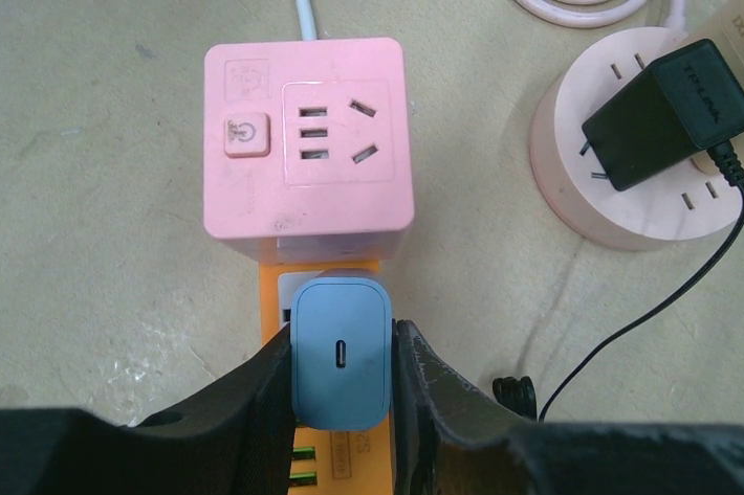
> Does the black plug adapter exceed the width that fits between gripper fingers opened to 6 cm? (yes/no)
no
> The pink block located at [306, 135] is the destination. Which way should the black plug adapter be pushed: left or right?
left
